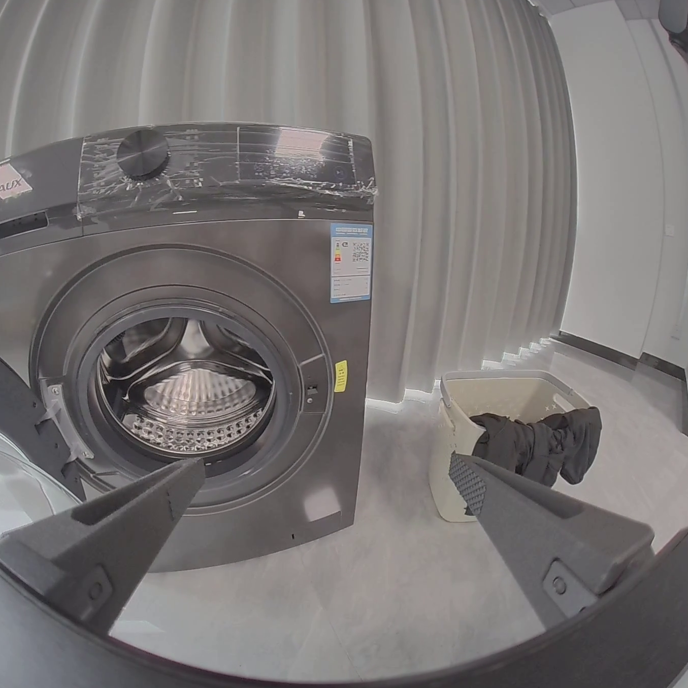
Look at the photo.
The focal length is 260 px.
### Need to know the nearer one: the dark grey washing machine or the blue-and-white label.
The dark grey washing machine is closer.

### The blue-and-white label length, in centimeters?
Around 10.6 cm, longest side.

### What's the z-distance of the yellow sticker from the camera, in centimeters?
40.6 cm from the camera.

